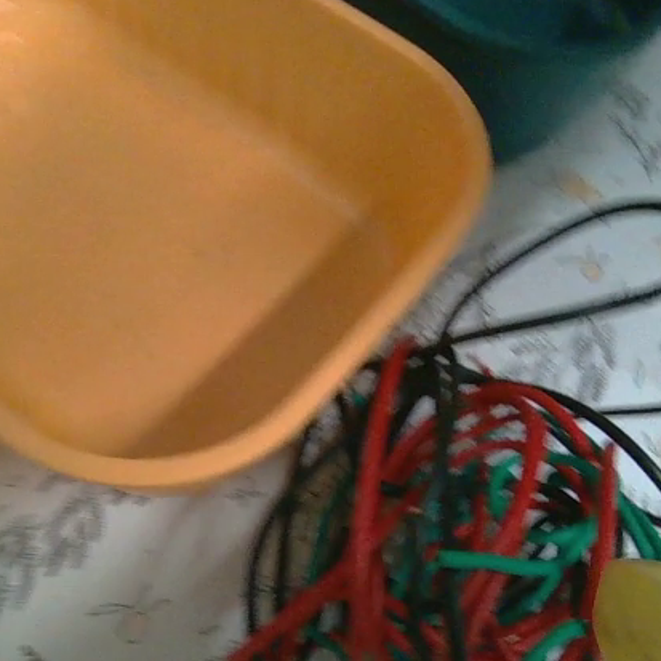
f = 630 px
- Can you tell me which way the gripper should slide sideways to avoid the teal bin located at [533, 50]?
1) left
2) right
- 1)
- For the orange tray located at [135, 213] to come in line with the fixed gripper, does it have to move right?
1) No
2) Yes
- 2)
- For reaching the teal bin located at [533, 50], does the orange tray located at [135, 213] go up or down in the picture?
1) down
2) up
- 2)
